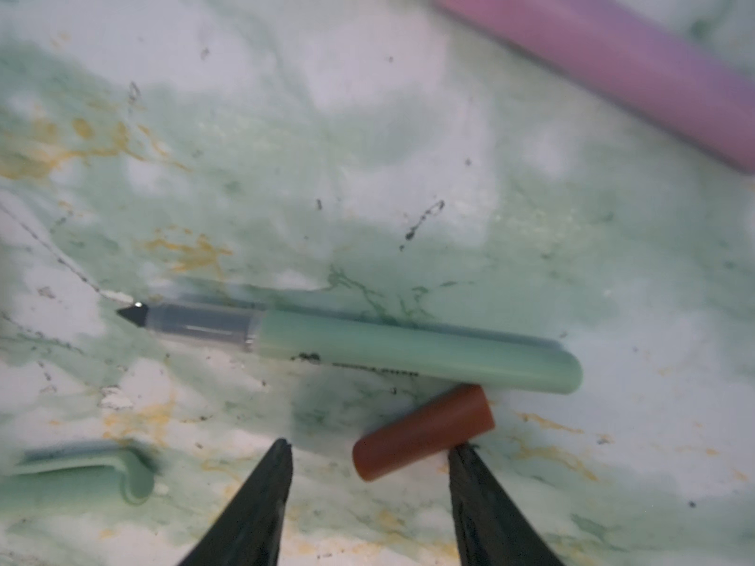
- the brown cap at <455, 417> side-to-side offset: 1.0in right.
